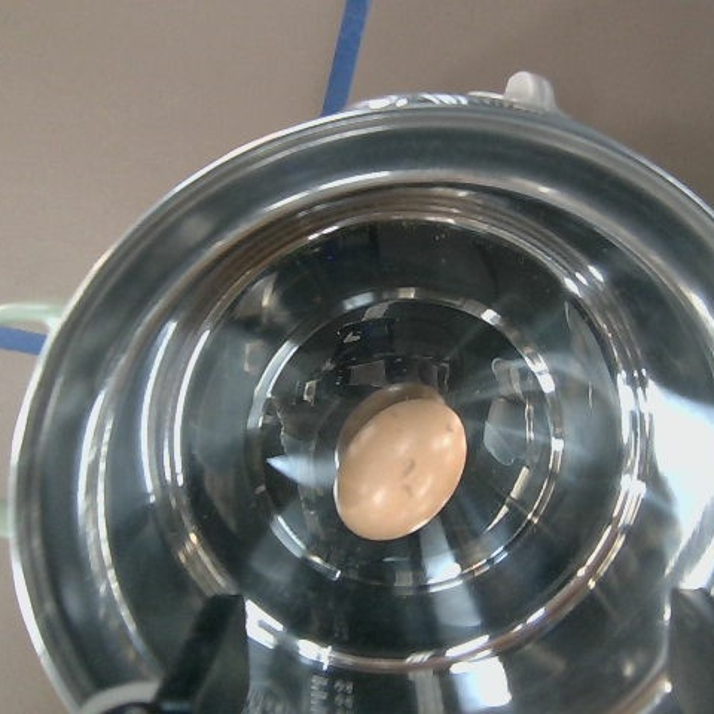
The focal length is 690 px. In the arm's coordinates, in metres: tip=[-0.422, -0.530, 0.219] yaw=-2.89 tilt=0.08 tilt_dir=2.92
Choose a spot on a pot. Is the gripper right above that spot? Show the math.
Pot: at (475, 252)
Where the gripper would land: (406, 452)
Gap right in the picture ≈ 0.032 m
Gap up in the picture ≈ 0.084 m
Picture right, in the arm's axes = (cos(yaw), sin(yaw)) = (cos(-2.89), sin(-2.89)) = (-0.969, -0.249)
Picture up, in the arm's axes = (-sin(yaw), cos(yaw)) = (0.249, -0.969)
Move = gap right · picture right + gap up · picture up = 0.032 · (-0.969, -0.249) + 0.084 · (0.249, -0.969) = (-0.010, -0.089) m
New position = tip + move = (-0.422, -0.530) + (-0.010, -0.089) = (-0.432, -0.619) m
Distance to move = √((-0.010)² + (-0.089)²) = 0.090 m
Lined up (within 0.02 m)? 0.090 ≥ 0.02, so no
